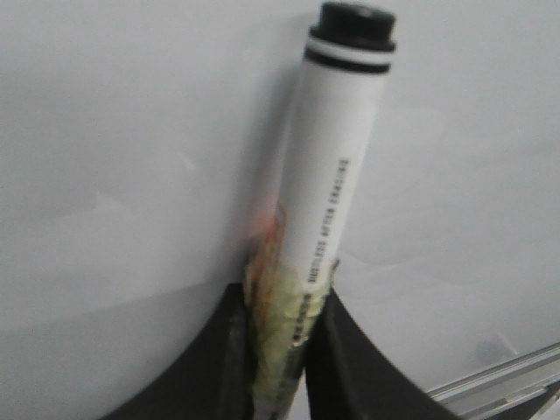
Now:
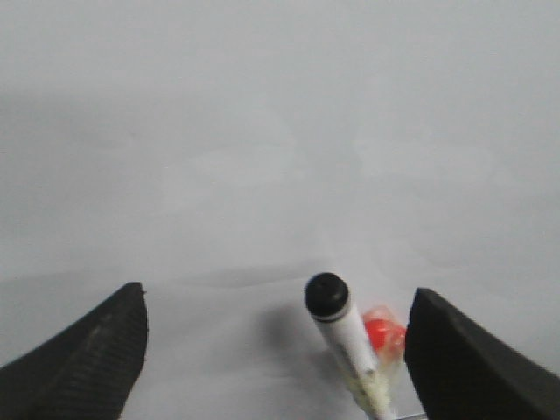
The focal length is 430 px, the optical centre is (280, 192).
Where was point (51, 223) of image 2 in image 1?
out of view
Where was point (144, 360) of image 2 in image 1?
on the gripper
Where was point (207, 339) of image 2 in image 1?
[123, 384]
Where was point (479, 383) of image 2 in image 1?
on the gripper
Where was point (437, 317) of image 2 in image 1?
on the gripper
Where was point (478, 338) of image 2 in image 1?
on the gripper
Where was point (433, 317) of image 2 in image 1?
on the gripper
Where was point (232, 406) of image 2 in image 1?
out of view
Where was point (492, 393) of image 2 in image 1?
on the gripper
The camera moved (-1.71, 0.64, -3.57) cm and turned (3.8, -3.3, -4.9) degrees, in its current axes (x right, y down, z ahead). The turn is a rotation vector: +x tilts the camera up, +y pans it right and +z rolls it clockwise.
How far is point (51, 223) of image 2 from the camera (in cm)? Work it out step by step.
Same point in image 1: out of view, so can't triangulate
Depth ≈ 14.2 cm
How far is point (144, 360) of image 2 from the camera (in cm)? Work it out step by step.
Same point in image 1: it moves with the camera, so can't triangulate
Depth ≈ 10.8 cm
